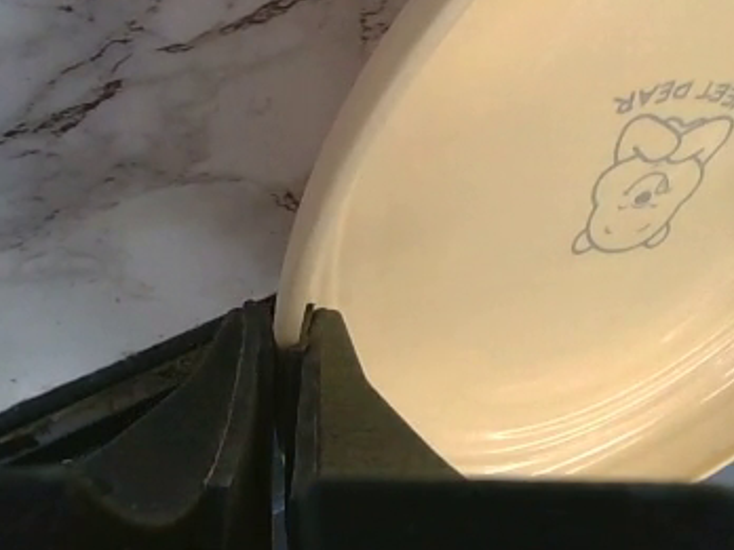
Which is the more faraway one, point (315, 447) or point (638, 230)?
Point (638, 230).

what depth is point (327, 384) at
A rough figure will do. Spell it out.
One hundred four millimetres.

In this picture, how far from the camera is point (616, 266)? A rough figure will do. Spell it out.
One hundred ninety-six millimetres.

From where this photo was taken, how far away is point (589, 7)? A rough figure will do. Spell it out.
One hundred thirty-nine millimetres.

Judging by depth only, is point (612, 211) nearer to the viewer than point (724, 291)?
Yes.

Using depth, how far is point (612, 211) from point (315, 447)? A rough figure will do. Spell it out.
One hundred eighteen millimetres.

